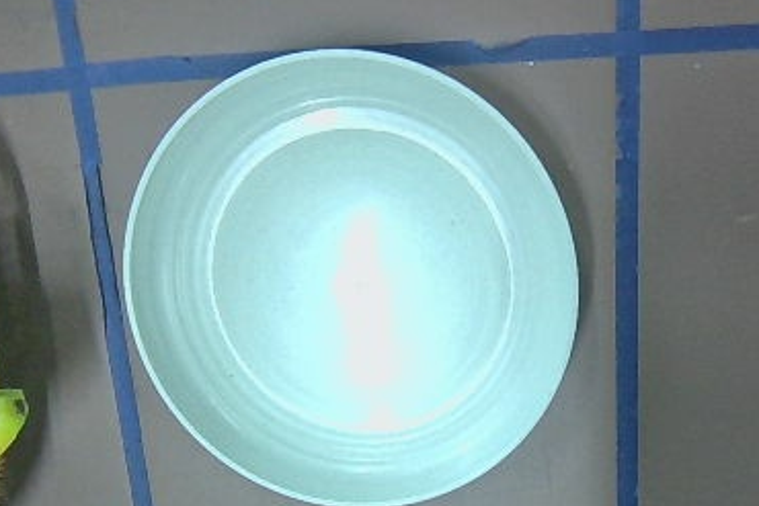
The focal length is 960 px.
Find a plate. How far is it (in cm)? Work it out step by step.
Position in the image: (351, 265)
Edges: (124, 278), (575, 278)
Size in the image = 575 - 124 = 451 px
Physical size ≈ 19.5 cm
Depth = focal length × physical size / size in the image = 960 × 19.5 / 451 = 41.5 cm
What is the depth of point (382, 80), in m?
0.390
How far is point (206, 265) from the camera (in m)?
0.428
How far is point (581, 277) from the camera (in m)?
0.424
